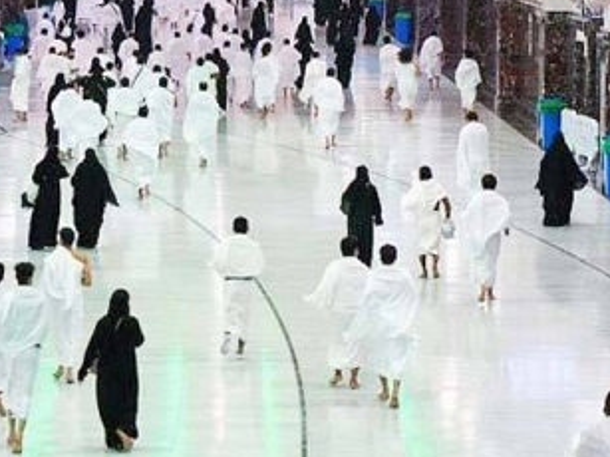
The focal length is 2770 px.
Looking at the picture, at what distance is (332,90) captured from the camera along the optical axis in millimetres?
40912

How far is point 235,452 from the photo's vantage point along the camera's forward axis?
65.1 feet

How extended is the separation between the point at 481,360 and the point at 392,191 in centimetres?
1231

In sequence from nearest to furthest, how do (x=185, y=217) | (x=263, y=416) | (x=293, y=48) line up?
(x=263, y=416) < (x=185, y=217) < (x=293, y=48)

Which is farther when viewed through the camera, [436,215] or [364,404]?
[436,215]

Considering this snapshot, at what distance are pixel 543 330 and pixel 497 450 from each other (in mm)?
5255

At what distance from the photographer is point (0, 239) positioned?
3117cm

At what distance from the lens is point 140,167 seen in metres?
34.8

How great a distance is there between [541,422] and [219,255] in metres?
3.59

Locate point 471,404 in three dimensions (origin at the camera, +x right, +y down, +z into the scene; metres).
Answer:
(1.31, 1.38, 21.67)

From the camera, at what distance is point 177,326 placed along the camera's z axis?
25282mm

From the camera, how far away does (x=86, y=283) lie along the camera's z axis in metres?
22.2

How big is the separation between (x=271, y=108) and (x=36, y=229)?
18.8 metres

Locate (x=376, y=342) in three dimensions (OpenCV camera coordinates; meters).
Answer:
(0.56, 0.89, 21.61)

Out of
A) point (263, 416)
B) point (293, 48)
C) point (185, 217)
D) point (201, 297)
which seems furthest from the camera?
point (293, 48)

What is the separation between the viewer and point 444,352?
2406cm

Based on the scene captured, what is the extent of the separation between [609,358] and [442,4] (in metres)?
36.9

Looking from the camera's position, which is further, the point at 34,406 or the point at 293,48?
the point at 293,48

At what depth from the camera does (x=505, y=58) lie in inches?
1870

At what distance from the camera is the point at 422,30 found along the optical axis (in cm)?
6480

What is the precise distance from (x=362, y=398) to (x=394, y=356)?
579 millimetres

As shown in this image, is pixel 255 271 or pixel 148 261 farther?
pixel 148 261

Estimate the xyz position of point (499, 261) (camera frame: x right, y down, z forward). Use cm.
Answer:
(208, 35, 2964)
